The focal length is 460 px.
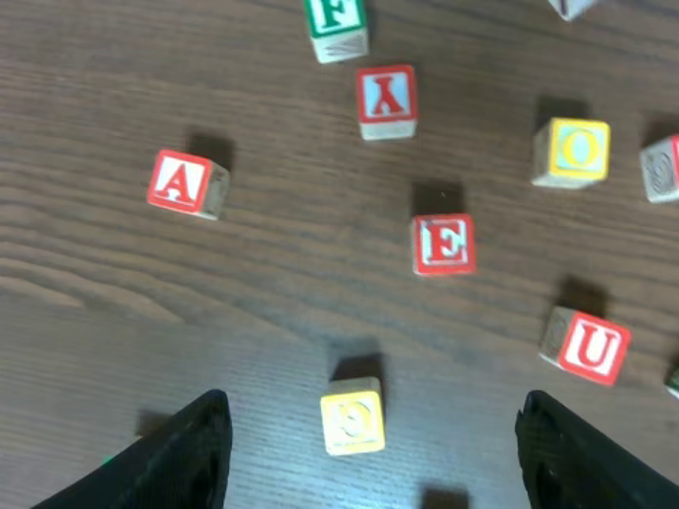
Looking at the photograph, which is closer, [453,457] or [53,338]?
[453,457]

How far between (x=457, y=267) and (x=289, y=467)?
5.98 inches

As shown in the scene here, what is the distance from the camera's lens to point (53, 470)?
0.284 metres

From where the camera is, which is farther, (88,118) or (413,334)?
(88,118)

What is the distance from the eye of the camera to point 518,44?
0.262 m

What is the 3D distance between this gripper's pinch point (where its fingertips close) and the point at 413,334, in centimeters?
17.3

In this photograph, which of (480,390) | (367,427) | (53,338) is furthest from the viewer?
(53,338)

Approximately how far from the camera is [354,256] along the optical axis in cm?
26.9

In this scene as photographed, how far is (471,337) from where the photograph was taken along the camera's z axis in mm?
260

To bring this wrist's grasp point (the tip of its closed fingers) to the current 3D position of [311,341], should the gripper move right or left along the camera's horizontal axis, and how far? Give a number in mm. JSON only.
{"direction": "left", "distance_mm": 21}

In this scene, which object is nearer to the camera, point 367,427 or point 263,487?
point 367,427

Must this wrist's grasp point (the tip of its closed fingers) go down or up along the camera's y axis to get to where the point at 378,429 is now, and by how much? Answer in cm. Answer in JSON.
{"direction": "down", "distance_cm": 5.6}

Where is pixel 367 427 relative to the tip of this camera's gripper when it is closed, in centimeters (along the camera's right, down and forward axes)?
(0.9, 5.5, 14.0)

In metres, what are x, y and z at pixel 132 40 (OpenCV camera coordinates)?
(-0.126, -0.131, 0.287)

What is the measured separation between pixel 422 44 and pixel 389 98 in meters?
0.057

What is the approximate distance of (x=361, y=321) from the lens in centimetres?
26.7

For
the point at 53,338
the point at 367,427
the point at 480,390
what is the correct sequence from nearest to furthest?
the point at 367,427 → the point at 480,390 → the point at 53,338

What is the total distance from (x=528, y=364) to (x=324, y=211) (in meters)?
0.147

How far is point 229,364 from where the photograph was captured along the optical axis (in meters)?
0.274

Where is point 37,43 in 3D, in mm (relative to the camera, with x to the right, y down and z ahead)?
(-186, -130, 294)

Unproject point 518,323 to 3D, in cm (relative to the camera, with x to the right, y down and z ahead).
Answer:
(10.3, 3.9, 25.7)

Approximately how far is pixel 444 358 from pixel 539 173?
4.58 inches

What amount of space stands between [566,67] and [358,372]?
0.706ft

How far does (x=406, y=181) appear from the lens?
10.50 inches

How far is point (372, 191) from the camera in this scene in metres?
0.269

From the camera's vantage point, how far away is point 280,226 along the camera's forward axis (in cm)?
27.4

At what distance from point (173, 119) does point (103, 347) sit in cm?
14.3
